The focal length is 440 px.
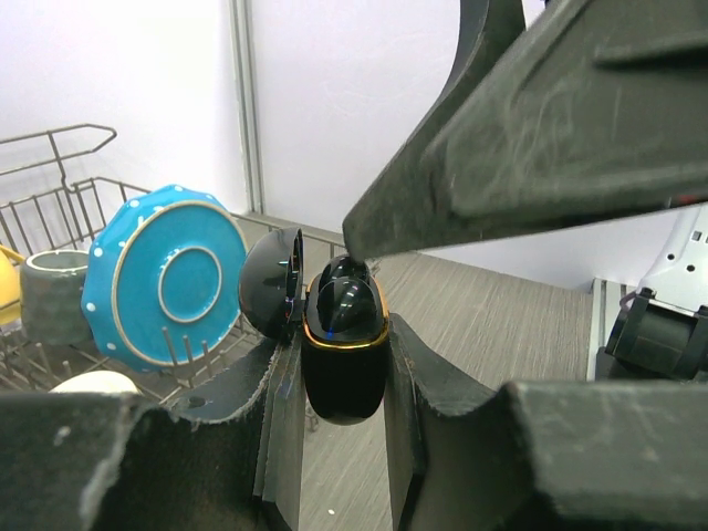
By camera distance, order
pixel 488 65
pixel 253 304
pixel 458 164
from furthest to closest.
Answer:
pixel 488 65, pixel 253 304, pixel 458 164

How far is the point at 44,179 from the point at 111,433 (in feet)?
2.36

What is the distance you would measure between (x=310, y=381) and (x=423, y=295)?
0.59m

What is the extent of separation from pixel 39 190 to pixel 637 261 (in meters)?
0.92

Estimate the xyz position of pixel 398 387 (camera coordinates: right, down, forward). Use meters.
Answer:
(0.009, 0.023, 0.085)

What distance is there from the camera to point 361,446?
439 millimetres

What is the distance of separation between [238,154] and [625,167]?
95.9 cm

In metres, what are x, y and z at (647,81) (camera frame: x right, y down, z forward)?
(0.048, -0.031, 0.070)

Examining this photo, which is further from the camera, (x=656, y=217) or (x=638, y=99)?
(x=656, y=217)

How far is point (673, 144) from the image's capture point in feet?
0.23

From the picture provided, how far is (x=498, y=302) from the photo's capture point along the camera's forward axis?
0.68m

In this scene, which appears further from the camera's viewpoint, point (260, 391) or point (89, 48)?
point (89, 48)

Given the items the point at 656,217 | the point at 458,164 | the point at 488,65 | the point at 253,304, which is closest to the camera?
the point at 458,164

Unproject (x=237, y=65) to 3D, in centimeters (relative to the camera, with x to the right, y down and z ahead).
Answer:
(-23.8, -40.8, 87.1)

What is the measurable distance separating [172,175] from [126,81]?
175 millimetres

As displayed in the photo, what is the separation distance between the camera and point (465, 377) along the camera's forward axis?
8.9 centimetres

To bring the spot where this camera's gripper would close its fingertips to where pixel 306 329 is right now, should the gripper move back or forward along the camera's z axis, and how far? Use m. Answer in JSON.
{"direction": "back", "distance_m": 0.042}

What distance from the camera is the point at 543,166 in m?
0.07

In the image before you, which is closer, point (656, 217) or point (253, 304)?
point (253, 304)

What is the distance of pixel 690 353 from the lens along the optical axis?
0.39 metres

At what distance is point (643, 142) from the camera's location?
0.228 feet

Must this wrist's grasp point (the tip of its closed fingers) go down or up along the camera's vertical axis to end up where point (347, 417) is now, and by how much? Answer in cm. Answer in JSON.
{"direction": "down", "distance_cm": 2.2}

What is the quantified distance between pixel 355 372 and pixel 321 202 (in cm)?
85.6

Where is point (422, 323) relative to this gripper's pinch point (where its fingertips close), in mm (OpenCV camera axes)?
(100, 62, 477)

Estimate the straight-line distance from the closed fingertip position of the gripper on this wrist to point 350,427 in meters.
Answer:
0.34

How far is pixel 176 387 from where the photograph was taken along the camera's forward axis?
47.2 cm

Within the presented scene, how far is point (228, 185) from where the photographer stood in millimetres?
945
